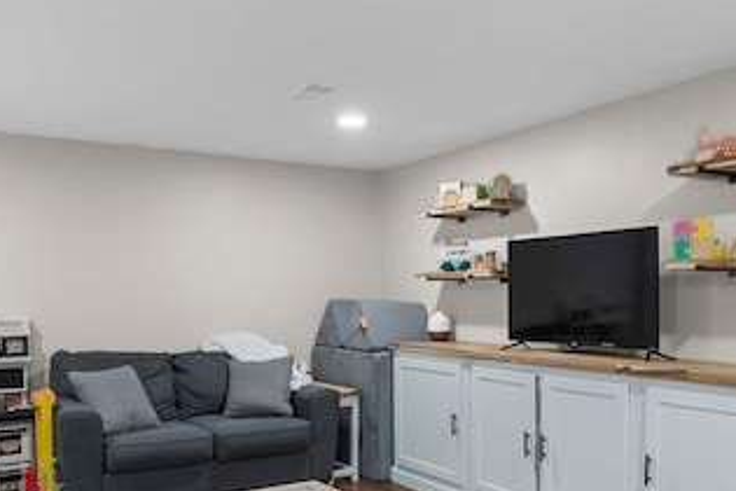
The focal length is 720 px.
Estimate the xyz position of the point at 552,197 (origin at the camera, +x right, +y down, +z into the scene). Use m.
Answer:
(1.12, -0.28, 4.48)

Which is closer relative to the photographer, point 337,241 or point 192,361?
point 192,361

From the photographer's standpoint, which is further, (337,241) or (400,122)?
(337,241)

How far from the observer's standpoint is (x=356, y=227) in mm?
6082

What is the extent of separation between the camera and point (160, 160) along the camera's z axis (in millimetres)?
5295

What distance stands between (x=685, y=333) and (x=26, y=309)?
13.1ft

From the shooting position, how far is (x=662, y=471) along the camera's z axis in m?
3.15

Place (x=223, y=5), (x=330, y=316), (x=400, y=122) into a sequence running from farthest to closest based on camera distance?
1. (x=330, y=316)
2. (x=400, y=122)
3. (x=223, y=5)

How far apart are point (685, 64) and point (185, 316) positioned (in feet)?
11.8

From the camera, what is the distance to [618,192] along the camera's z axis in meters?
4.05

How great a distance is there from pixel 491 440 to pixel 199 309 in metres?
2.41

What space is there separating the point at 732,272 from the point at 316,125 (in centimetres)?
251

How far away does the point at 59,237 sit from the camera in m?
4.88

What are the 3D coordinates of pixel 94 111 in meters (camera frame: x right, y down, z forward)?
(-1.57, -0.75, 4.25)

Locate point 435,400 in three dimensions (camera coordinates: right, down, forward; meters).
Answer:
(0.43, 1.01, 4.59)

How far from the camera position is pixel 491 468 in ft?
13.4

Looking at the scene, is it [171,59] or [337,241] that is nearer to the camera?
[171,59]

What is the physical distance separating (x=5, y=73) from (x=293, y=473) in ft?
8.99

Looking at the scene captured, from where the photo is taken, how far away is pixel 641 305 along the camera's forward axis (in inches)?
143

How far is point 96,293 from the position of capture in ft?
16.3

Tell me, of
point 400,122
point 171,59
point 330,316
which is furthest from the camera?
point 330,316

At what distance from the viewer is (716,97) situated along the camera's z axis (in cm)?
358

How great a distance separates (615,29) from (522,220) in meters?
1.81
